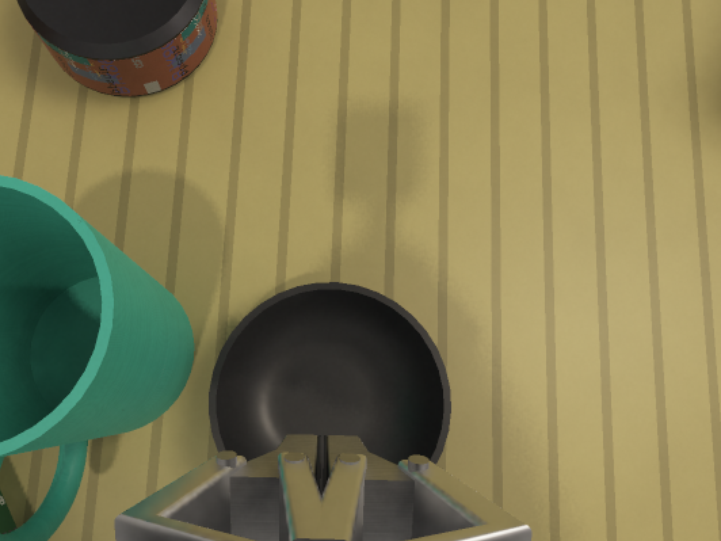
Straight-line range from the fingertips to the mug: 15.2 centimeters.
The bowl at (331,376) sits 9.3 centimeters from the gripper's fingertips.
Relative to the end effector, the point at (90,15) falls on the left.
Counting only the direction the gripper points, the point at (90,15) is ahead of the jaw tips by 10.9 centimeters.
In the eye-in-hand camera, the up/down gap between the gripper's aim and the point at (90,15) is 15.3 centimeters up.
